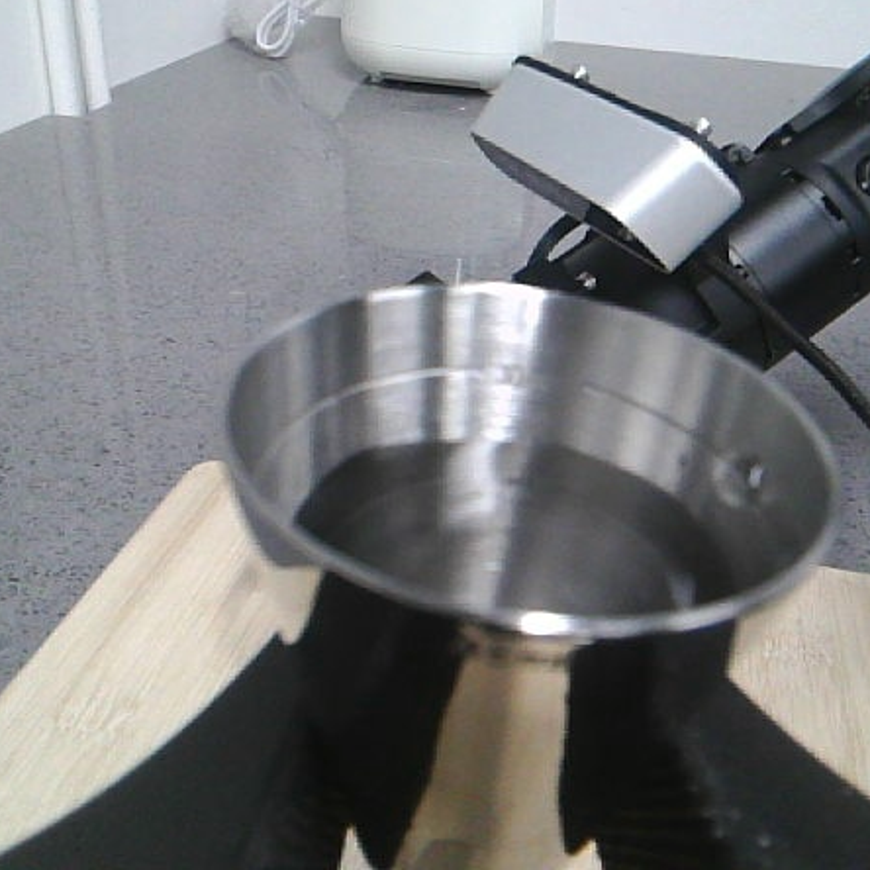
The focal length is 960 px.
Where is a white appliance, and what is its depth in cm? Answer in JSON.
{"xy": [443, 2], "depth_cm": 91.0}
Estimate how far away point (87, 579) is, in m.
0.317
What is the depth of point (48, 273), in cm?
52.7
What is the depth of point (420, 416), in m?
0.098
